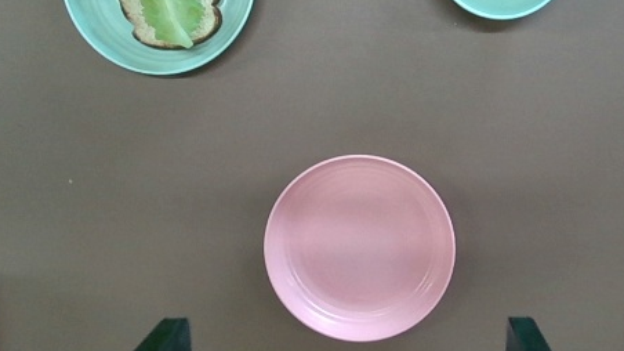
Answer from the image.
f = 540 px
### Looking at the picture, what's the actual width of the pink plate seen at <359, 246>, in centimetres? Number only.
19.6

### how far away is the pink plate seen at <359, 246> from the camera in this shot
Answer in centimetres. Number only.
57.0

